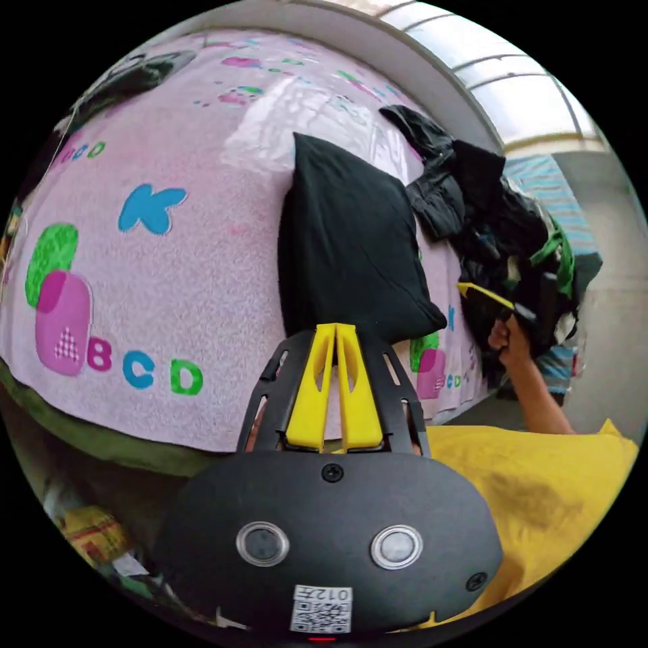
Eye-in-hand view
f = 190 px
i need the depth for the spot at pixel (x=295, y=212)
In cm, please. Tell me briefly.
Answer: Roughly 18.9 centimeters.
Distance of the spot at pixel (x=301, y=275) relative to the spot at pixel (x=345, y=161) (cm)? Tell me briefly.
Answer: They're about 20.3 centimeters apart.
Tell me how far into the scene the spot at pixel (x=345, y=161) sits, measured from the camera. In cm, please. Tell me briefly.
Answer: Estimated at 22.0 centimeters.
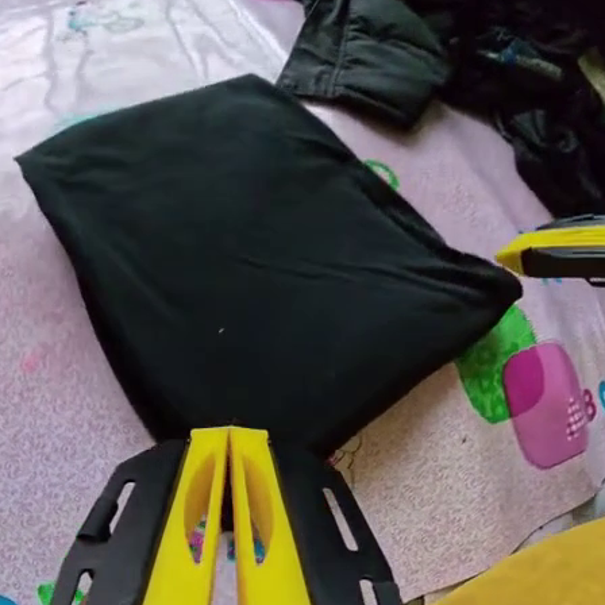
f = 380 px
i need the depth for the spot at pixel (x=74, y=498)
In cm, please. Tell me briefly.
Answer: Roughly 19.2 centimeters.
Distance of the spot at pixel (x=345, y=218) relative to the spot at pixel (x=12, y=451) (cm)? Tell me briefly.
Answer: They're about 30.6 centimeters apart.
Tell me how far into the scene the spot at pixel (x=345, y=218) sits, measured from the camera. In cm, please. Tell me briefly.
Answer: Estimated at 31.4 centimeters.
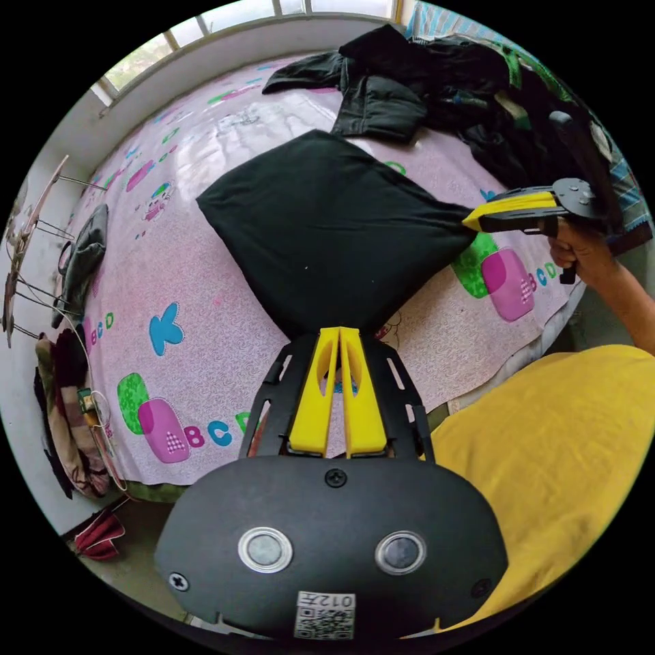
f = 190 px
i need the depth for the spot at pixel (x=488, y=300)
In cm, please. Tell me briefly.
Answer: Roughly 23.5 centimeters.
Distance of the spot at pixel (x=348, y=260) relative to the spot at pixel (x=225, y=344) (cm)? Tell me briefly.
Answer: They're about 19.4 centimeters apart.
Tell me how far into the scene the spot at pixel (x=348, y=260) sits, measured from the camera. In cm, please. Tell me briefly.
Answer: Estimated at 20.4 centimeters.
